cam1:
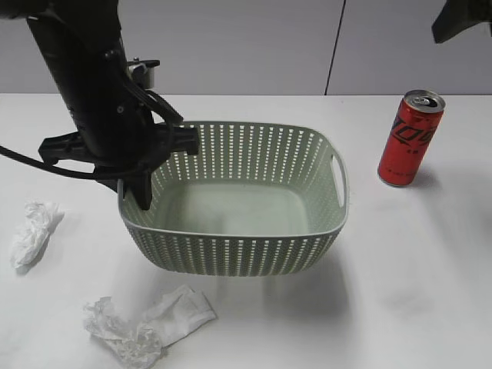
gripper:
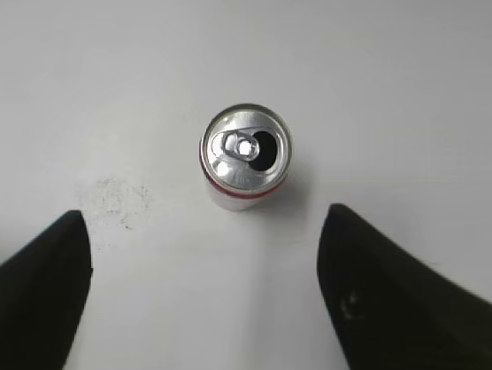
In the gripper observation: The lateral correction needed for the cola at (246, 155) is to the right.
